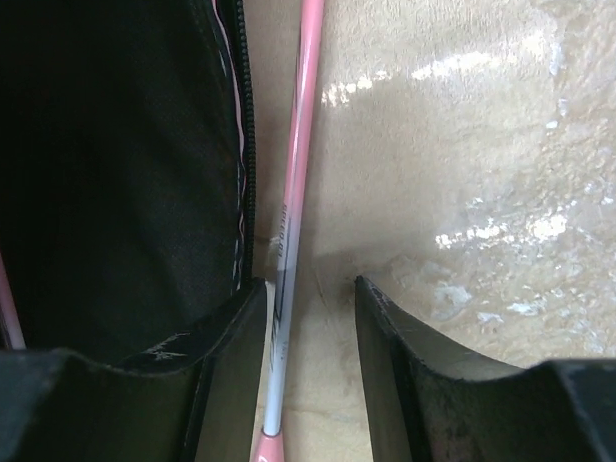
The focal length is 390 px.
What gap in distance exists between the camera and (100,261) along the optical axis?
0.527 feet

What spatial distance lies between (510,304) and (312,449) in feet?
0.358

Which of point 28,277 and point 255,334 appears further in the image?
point 28,277

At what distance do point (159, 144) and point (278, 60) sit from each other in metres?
0.052

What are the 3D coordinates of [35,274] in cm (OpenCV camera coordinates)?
(-11.4, 1.8, 16.3)

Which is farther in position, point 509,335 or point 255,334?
point 509,335

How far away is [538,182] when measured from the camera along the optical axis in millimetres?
130

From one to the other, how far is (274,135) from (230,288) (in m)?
0.061

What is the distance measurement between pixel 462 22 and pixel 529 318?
0.345ft

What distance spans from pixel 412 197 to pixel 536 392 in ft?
0.361

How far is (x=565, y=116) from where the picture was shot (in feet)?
0.405

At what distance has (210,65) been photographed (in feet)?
0.430

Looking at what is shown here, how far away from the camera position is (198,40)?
0.129 metres

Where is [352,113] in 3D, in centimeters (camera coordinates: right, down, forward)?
(1.5, -4.0, 13.5)

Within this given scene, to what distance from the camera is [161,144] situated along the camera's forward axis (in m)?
0.143

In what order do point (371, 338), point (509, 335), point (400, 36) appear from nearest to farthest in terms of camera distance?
point (371, 338)
point (400, 36)
point (509, 335)

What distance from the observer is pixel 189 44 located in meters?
0.131

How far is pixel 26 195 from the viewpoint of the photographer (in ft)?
0.502

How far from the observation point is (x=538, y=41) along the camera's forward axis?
11.9 cm

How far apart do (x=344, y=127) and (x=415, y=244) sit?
1.93 inches

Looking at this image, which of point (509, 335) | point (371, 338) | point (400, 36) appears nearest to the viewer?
point (371, 338)

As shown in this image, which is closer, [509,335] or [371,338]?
[371,338]

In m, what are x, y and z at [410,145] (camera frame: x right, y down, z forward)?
(0.035, -0.029, 0.134)
